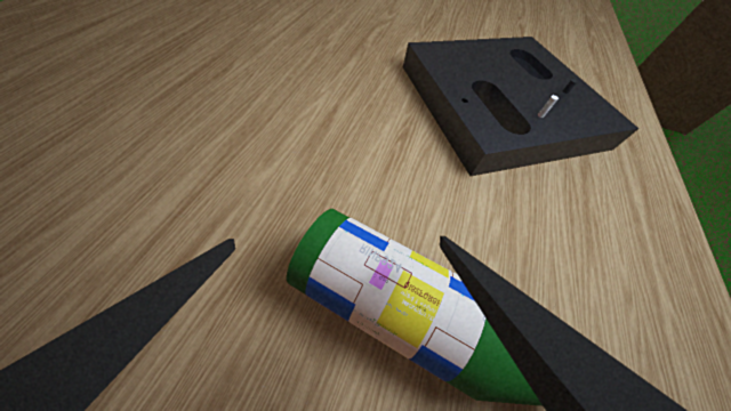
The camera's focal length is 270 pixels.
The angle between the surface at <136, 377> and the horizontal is 0°.
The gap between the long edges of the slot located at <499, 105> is 3.5 cm.
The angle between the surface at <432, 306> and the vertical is 78°.
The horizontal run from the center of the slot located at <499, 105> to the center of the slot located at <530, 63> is 12.0 cm.
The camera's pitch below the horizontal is 57°.
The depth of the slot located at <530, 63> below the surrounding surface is 1.1 cm.
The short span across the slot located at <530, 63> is 3.6 cm.
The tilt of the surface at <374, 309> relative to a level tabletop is 46°.
